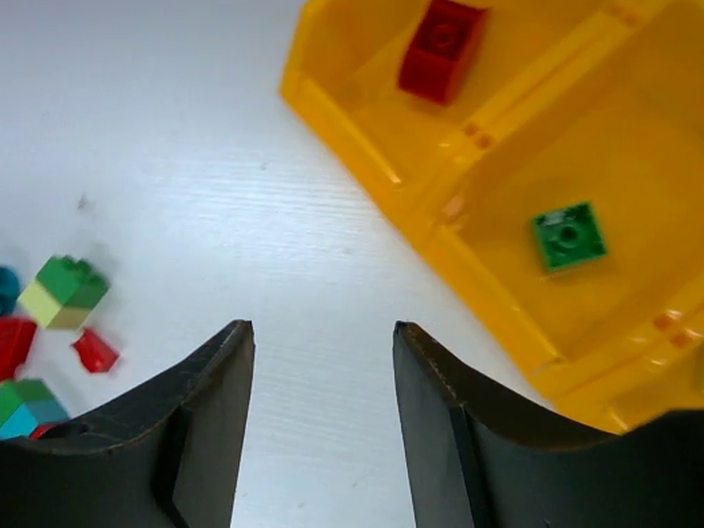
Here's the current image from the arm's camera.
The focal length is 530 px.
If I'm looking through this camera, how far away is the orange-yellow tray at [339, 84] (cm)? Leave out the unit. 34.6
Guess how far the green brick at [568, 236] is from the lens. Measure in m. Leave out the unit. 0.296
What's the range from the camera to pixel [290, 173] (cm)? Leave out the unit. 35.3
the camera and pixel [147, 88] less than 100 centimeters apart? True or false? true
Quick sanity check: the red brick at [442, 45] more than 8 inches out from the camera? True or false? true
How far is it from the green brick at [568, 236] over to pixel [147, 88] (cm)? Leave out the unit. 30.6
